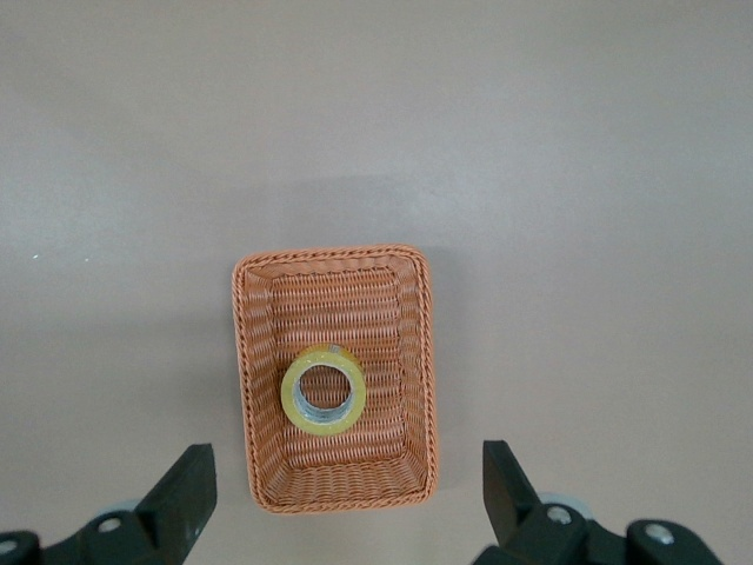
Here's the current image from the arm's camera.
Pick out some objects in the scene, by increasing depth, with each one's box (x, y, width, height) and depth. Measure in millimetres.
- yellow tape roll: [281, 344, 85, 92]; 597 mm
- brown wicker basket: [233, 245, 205, 268]; 621 mm

